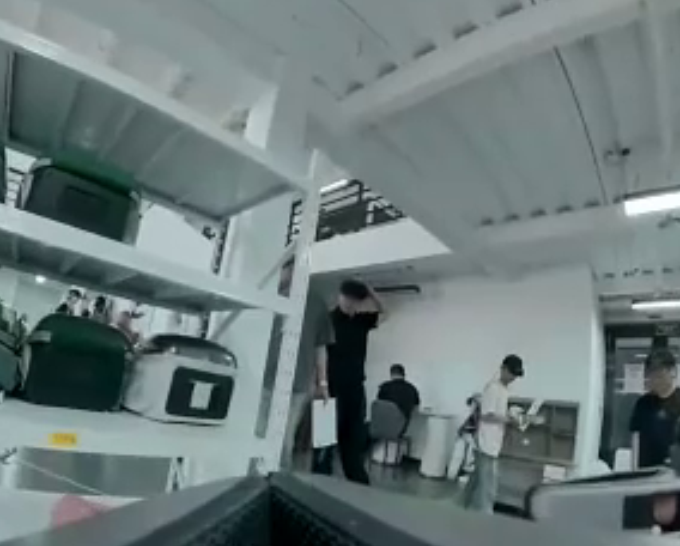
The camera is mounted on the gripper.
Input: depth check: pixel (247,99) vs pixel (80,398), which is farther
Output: pixel (247,99)
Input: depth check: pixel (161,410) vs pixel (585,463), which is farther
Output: pixel (585,463)
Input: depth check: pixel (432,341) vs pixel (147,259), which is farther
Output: pixel (432,341)
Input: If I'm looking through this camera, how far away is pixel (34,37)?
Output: approx. 23.4 in
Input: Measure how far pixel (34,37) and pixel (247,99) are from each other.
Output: approx. 55.6 in
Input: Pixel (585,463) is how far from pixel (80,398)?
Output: approx. 192.5 in
